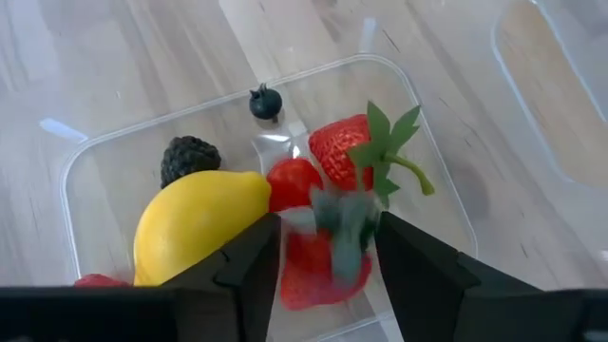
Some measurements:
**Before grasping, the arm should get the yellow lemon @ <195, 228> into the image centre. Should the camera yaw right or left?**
left

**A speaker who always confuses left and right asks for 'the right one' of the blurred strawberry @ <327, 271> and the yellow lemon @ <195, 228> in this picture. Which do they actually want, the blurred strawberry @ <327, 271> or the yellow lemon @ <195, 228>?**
the yellow lemon

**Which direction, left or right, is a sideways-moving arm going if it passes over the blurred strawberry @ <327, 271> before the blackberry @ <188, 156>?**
left

